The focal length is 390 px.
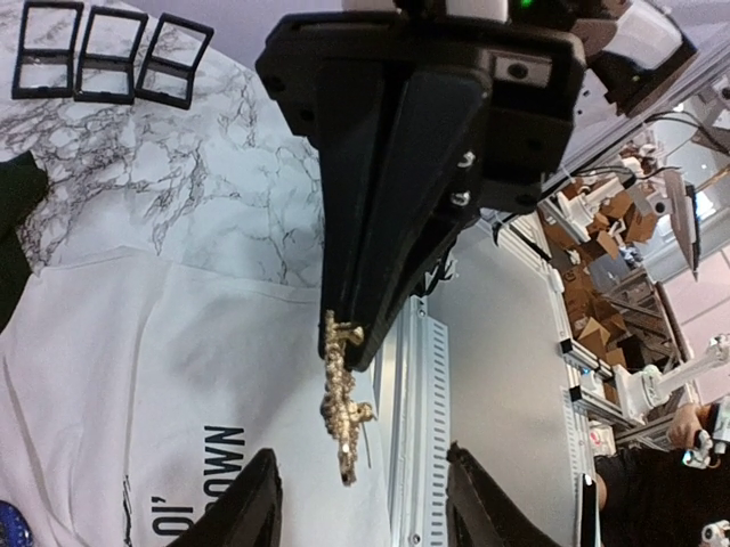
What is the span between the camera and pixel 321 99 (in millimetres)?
96

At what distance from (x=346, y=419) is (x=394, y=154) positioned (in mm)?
60

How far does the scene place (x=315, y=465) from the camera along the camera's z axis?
291 millimetres

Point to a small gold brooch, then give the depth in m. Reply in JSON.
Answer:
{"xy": [342, 405], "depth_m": 0.078}

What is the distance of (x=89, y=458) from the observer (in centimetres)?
18.5

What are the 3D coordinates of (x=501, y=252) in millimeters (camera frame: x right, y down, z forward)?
(283, -32, 754)

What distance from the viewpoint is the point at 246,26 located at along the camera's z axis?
0.494 metres

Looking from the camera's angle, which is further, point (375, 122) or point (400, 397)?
point (400, 397)

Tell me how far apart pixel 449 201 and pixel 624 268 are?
4784 mm

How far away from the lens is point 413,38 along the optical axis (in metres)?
0.094

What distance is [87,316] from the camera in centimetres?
23.1

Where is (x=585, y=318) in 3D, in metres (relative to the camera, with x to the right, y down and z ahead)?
(1.717, 0.388, 2.632)

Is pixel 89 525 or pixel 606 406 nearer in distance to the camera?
pixel 89 525

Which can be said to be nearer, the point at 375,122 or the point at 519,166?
the point at 375,122

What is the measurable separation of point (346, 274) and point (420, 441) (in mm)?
362

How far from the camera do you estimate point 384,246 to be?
86mm

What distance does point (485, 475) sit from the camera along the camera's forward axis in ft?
0.248

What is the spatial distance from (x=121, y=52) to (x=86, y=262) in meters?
0.295
